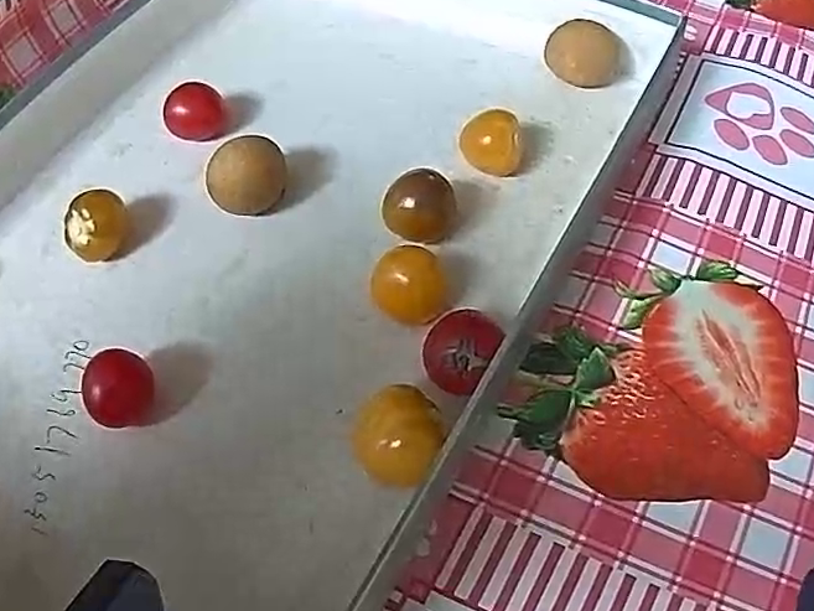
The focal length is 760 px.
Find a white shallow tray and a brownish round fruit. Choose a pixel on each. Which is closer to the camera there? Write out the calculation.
White shallow tray: at (354, 51), depth ≈ 29.0 cm
Brownish round fruit: at (244, 174), depth ≈ 22.5 cm
Depths: 22.5 < 29.0
Closer: brownish round fruit
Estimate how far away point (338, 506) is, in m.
0.190
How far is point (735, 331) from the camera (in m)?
0.222
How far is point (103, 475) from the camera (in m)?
0.193
